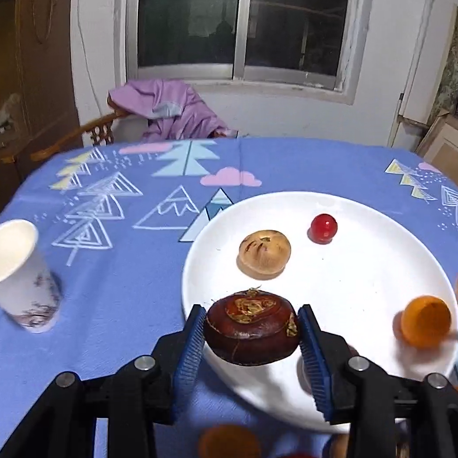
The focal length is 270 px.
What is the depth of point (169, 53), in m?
1.06
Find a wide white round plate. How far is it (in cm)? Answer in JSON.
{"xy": [365, 271], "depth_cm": 26.6}
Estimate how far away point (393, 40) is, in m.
0.93
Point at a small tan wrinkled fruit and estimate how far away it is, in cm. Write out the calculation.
Position in the image: (264, 253)
Edge pixels: (238, 250), (289, 258)
Size in the image = √((289 - 238)² + (258 - 250)²) = 52 px
Actual size ≈ 4.5 cm
Distance = focal length · actual size / size in the image = 270 · 4.5 / 52 = 23.4 cm
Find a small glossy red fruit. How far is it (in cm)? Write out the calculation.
Position in the image: (322, 229)
Edge pixels: (316, 243), (330, 215)
Size in the image = √((330 - 316)² + (243 - 215)²) = 31 px
Actual size ≈ 3.4 cm
Distance = focal length · actual size / size in the image = 270 · 3.4 / 31 = 29.6 cm
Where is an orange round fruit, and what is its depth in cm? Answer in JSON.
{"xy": [427, 322], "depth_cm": 17.9}
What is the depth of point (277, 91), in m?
1.15
